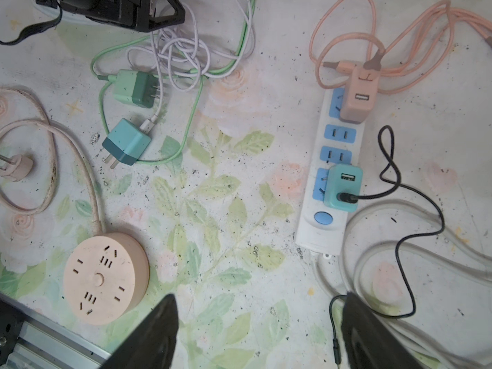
<question>To approach the teal adapter at (342, 187) from the side away from the thin black lead at (442, 219), do I come in from the left or right, in the camera view?</question>
<answer>left</answer>
<question>If you reflected this image in a mirror held along its side edge, would the reflection show the teal adapter at (342, 187) to the right or left of the thin black lead at (442, 219)?</question>
<answer>right</answer>
<question>Which vertical edge of the picture, left or right, is furthest from the round pink socket at (104, 277)?</question>
<answer>right</answer>
<question>After a vertical cut through the gripper's center, which piece, left or right, should I keep to get rid of the round pink socket at (104, 277)?</question>
<answer>right</answer>
